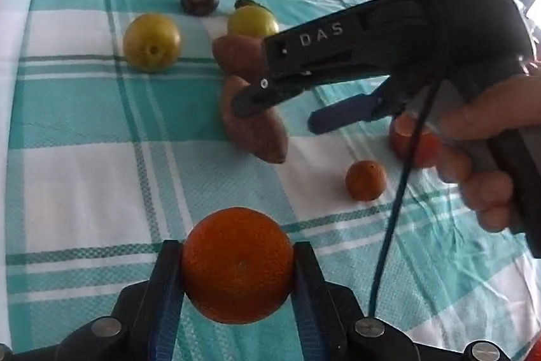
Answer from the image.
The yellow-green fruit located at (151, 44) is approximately 5 cm in width.
